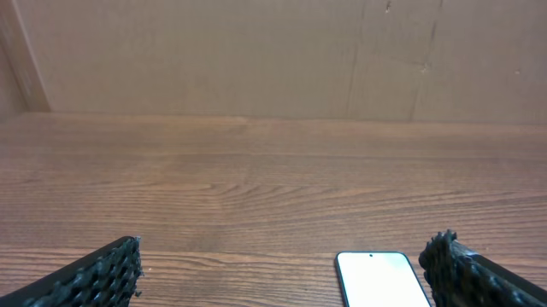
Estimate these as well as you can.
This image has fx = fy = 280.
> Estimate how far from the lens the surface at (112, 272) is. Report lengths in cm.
approximately 7.8 cm
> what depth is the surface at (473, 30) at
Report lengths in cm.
approximately 53.7 cm
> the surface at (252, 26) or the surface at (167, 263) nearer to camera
the surface at (167, 263)
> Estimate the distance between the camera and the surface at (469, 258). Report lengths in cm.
approximately 7.6 cm
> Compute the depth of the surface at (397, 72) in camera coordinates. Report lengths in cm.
approximately 57.6 cm
